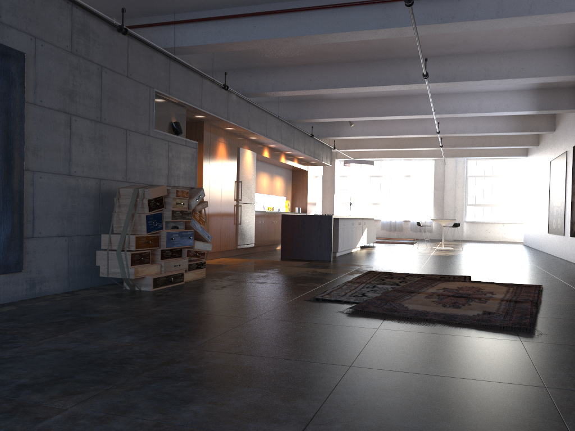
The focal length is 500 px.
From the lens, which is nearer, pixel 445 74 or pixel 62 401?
pixel 62 401

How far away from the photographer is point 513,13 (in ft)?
20.4

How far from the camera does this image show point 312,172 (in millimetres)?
16839

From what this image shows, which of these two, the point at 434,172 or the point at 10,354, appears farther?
the point at 434,172

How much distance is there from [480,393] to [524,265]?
27.8 ft

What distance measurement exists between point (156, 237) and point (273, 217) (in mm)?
7316

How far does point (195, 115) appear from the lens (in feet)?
29.7

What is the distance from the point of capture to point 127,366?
2970 millimetres

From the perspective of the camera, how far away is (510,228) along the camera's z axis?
22.4 m

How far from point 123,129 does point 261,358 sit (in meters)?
4.53

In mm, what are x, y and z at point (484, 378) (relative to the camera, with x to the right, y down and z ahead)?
(1018, 882, 2881)

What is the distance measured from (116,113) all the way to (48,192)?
1.54 meters

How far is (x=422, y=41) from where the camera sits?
8543 mm

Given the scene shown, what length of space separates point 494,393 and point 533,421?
354mm

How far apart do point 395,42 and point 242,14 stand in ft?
9.33

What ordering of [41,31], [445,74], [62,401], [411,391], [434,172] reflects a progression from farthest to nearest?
[434,172] → [445,74] → [41,31] → [411,391] → [62,401]

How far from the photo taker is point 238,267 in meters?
8.76

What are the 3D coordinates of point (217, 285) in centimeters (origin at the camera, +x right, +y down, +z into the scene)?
(-118, 77, 646)

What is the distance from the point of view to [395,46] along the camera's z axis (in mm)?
8794

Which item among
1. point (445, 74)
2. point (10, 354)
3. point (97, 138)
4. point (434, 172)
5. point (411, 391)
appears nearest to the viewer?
point (411, 391)

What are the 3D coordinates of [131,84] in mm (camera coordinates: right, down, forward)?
(-2387, -1914, 6702)

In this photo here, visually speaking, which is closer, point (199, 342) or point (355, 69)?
point (199, 342)

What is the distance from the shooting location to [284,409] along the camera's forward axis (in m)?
2.36
